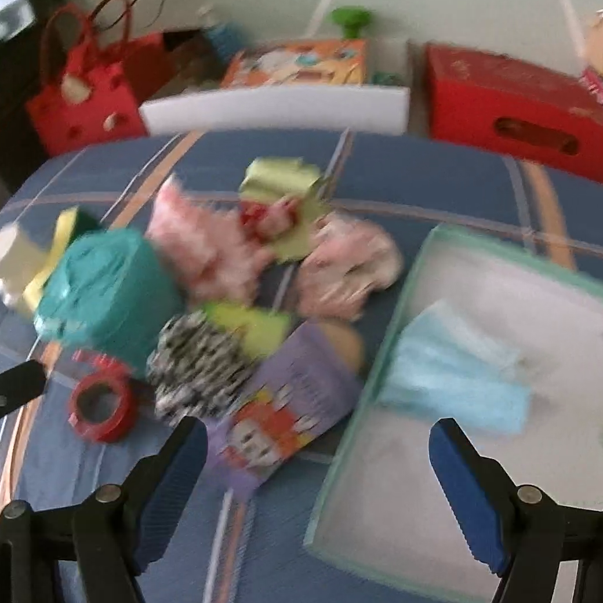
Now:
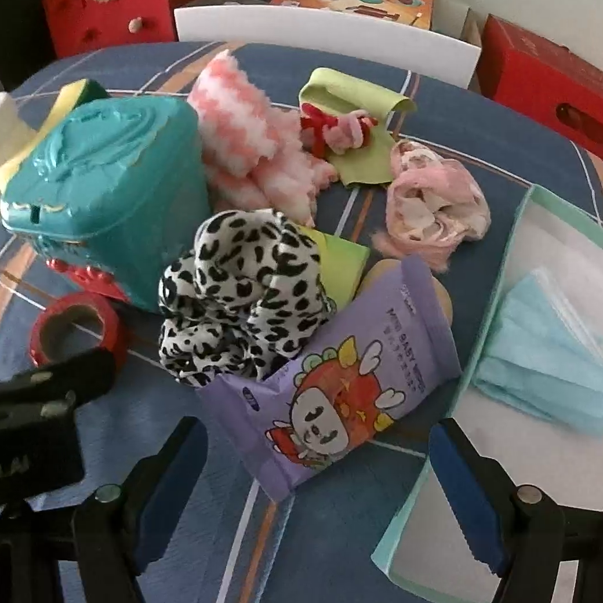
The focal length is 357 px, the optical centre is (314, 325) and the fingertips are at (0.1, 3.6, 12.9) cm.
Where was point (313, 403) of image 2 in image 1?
[245, 430]
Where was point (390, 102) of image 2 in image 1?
[309, 184]
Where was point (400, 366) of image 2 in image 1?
[309, 400]
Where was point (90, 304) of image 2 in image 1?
[107, 381]
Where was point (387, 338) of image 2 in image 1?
[294, 382]
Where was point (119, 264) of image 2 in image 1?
[121, 353]
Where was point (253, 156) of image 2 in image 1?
[200, 263]
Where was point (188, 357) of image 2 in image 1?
[176, 408]
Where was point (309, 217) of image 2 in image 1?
[246, 300]
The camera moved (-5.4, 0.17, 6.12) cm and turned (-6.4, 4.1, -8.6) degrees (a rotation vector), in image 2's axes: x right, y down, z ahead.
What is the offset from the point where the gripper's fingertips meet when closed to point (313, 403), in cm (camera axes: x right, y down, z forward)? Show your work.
Match in image 1: (245, 430)
Lens distortion: small
Corrected for the turn = (245, 430) rotated by (6.4, -4.1, 8.6) degrees = (208, 376)
Shift in x = 208 - 313 = -105 px
Pixels from centre = 208 - 314 = -106 px
Depth = (focal length · move right - pixels from centre · move ahead) / shift = (357 · (-5.4) - (-106) · 6.12) / (-105) = (-1927.8 - (-648.72)) / (-105) = -1279.08 / (-105) = 12.2 cm
Right of the camera = (x - centre x) · depth / focal length = (313 - 314) · 12.2 / 357 = 0.0 cm
Down from the camera = (y - centre y) · depth / focal length = (403 - 325) · 12.2 / 357 = 2.7 cm
Offset = (right, down, depth) - fingertips = (0.0, 2.7, 12.2) - (0.1, 3.6, 12.9) = (-0.1, -0.9, -0.7) cm
Between the fingers? maybe
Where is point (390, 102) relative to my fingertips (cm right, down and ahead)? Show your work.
Match in image 1: (309, 184)
Lens distortion: too large to triangulate
Estimated depth ≈ 19.1 cm
Right of the camera ≈ 4.8 cm
Down from the camera ≈ -14.2 cm
Offset = (right, down, depth) - fingertips = (4.8, -14.2, 19.1) - (0.1, 3.6, 12.9) = (4.7, -17.8, 6.2) cm
Between the fingers? no
